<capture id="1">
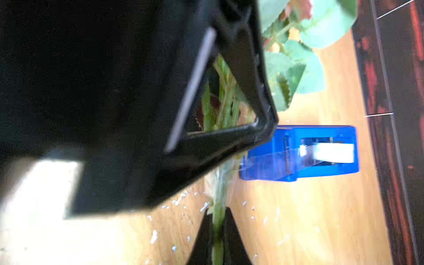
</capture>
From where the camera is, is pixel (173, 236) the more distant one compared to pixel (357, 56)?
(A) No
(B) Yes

(A)

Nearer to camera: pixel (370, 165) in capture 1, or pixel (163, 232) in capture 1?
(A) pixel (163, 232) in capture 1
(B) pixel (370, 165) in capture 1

(A)

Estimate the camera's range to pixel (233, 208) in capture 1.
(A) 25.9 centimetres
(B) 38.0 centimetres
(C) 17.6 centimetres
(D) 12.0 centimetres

(C)

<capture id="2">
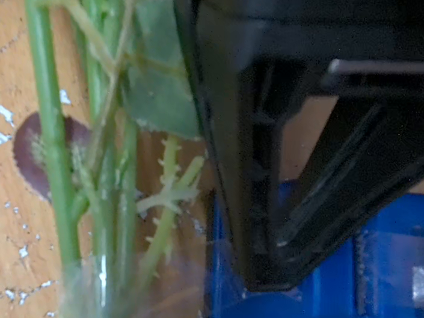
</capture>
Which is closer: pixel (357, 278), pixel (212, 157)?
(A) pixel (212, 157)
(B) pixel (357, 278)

(A)

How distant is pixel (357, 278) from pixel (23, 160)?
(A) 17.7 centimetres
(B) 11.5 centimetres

(B)

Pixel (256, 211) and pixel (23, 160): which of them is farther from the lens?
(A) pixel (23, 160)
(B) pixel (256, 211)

(A)

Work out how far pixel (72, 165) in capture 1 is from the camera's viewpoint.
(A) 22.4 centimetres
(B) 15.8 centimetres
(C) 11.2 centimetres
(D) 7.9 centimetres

(C)

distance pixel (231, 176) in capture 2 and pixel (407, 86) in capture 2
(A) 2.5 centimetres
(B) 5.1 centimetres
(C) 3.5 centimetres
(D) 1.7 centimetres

(C)

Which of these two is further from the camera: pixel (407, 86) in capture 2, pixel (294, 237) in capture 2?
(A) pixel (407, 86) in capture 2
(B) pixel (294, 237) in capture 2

(B)

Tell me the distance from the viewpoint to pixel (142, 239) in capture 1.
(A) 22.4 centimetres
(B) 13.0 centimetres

(B)

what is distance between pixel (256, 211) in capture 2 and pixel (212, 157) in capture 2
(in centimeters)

1.7 centimetres

